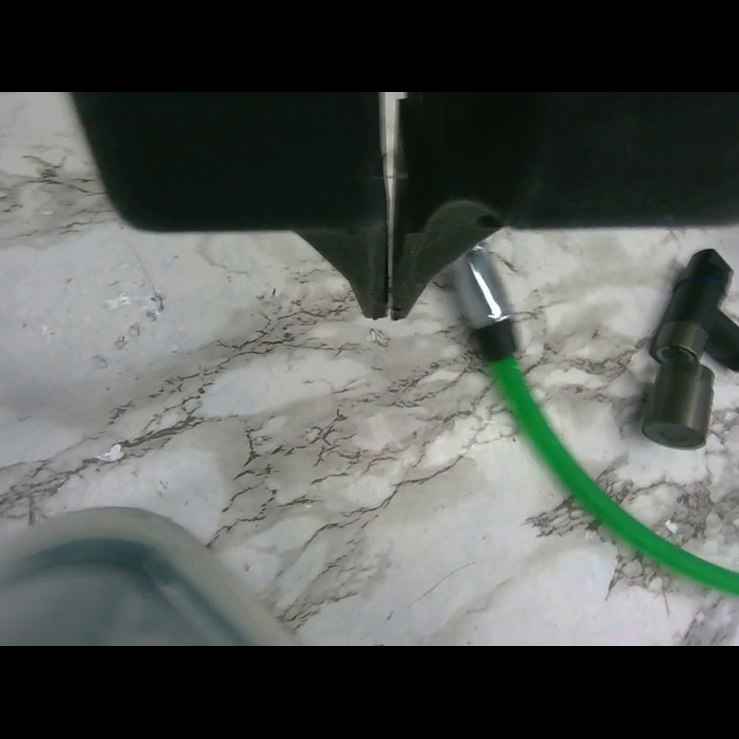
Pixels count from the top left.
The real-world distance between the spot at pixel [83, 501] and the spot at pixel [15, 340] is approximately 69 mm.
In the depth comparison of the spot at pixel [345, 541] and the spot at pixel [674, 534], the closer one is the spot at pixel [345, 541].
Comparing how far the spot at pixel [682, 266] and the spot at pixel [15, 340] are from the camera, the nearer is the spot at pixel [15, 340].
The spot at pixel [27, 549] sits 164 mm from the camera.
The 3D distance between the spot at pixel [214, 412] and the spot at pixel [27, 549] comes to 81 mm.
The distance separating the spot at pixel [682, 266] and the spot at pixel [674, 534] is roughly 167 mm.
